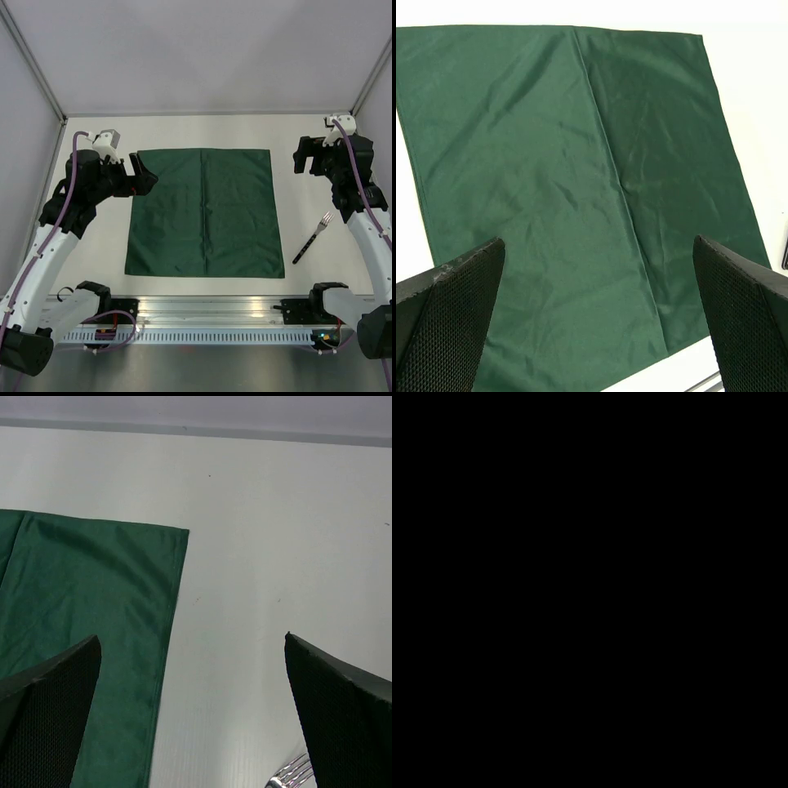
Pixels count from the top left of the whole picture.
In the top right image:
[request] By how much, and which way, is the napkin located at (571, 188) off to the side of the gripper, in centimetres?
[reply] 3.4 centimetres to the left, roughly.
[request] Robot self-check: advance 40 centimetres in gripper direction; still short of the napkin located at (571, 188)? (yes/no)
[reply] No
